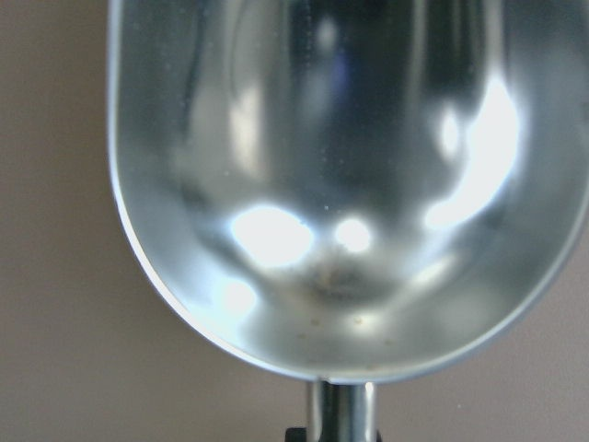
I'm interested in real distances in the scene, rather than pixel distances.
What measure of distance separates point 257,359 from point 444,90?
0.328 ft

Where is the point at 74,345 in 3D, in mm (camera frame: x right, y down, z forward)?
(-92, 53, 177)

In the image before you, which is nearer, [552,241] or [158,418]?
[552,241]

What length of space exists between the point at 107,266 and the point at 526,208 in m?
0.148

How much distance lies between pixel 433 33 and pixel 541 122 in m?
0.043

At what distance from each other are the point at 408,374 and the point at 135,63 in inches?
4.68

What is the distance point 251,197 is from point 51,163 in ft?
0.236

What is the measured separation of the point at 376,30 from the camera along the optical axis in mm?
137

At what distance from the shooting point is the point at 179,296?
0.113 meters

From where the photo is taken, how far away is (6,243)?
0.532ft

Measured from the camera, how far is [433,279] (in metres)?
0.133

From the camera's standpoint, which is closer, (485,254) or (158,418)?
(485,254)

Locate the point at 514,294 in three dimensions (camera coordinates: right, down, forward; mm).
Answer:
(64, 22, 124)

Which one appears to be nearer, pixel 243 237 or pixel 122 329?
pixel 243 237

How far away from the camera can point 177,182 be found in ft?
0.445

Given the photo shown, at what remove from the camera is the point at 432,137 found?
0.138 meters

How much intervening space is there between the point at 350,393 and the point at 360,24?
4.35 inches

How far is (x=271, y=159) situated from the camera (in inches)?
5.60

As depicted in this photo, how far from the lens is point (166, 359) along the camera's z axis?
0.572 ft

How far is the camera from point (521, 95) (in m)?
0.132

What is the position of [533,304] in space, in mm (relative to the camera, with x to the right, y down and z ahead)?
(69, 25, 123)
